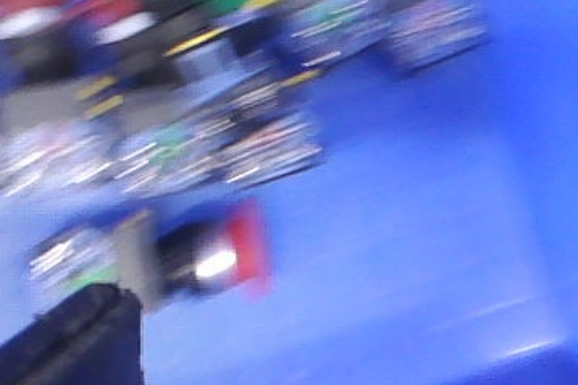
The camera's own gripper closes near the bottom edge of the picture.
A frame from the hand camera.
Q: Give me the side offset to the red button at (199, 256), measured from the fingertips.
[a] right: 2 inches
[b] left: 2 inches
A: [b]
Q: what depth is the red button at (199, 256) at
[a] 11 inches
[b] 8 inches
A: [a]
